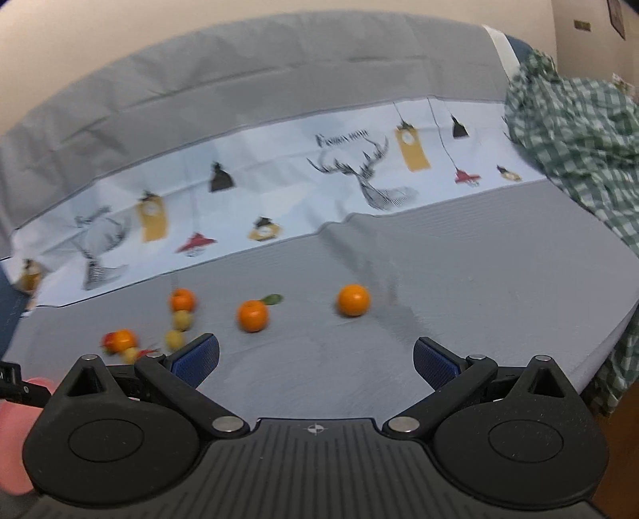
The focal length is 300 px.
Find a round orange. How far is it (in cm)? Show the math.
Pixel: (251, 312)
Edges: (252, 300), (252, 332)
Size in the image = 332 - 300 = 32 px
Physical size ~ 3.9 cm
Distance = focal length * physical size / size in the image = 300 * 3.9 / 32 = 36.6 cm
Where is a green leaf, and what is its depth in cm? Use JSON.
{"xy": [274, 298], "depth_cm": 40.0}
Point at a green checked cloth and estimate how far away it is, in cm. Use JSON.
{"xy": [560, 139], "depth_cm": 52.8}
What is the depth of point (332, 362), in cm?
30.8
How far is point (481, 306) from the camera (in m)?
0.34
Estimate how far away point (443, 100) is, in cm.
65.3
